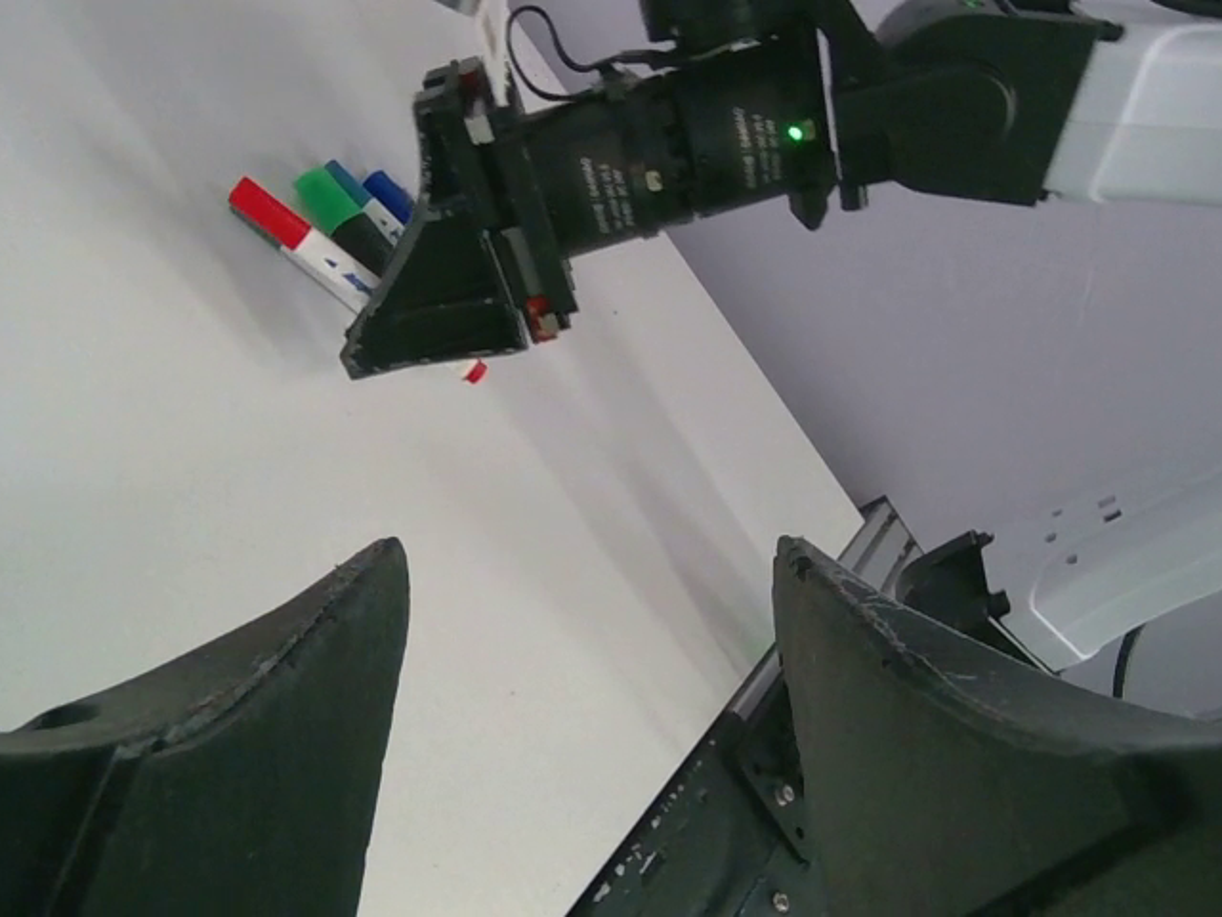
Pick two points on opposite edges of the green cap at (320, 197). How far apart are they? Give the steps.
True span ≈ 3.2 cm
Edge pixels: (299, 176), (343, 220)
Apparent span = sqrt((343 - 299)^2 + (220 - 176)^2) = 62 px
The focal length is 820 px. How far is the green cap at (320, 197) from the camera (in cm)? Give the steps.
Depth = focal length * true span / apparent span = 820 * 3.2 / 62 = 42.3 cm
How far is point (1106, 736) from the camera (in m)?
0.062
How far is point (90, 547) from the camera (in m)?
0.276
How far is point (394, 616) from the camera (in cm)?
13.7
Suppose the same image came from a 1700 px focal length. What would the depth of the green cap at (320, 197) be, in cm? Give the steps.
Depth = focal length * true span / apparent span = 1700 * 3.2 / 62 = 87.7 cm
